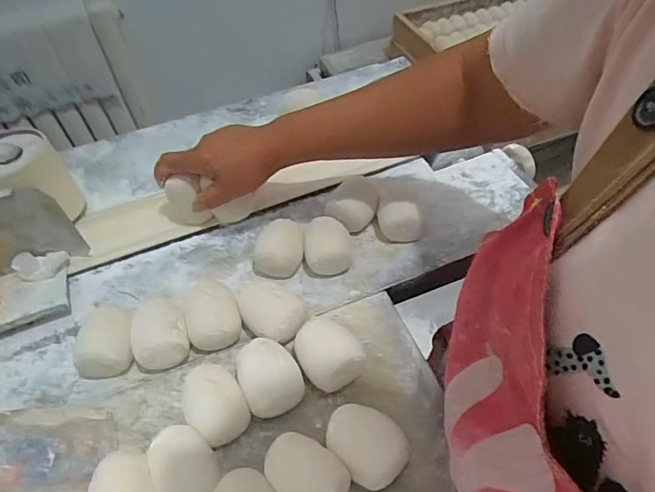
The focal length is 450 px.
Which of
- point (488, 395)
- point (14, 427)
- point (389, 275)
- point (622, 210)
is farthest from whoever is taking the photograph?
point (389, 275)

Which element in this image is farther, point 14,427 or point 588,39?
point 14,427

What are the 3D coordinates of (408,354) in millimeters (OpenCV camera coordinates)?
(77, 103, 434)

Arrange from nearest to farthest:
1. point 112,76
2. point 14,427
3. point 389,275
point 14,427 < point 389,275 < point 112,76

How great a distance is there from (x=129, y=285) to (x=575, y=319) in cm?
43.7

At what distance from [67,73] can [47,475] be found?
107.2 centimetres

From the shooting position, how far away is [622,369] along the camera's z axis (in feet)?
0.659

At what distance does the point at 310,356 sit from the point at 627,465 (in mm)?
243

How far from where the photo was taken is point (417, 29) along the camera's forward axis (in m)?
1.441

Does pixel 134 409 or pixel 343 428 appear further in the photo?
pixel 134 409

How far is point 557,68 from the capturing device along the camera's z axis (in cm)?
27.6

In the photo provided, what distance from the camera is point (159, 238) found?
540 mm

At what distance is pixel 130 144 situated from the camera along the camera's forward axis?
0.661 m

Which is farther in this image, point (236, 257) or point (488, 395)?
point (236, 257)

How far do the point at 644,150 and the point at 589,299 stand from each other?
72 mm

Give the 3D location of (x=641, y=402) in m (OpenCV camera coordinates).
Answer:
(0.134, 0.067, 0.193)

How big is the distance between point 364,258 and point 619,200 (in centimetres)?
30.9

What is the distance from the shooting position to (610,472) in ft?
0.684

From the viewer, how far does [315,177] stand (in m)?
0.563

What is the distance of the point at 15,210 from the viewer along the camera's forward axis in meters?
0.451

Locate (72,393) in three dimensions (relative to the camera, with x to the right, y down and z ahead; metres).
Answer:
(-0.236, 0.136, 0.421)

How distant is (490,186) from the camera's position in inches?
22.03

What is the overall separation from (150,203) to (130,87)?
827 mm
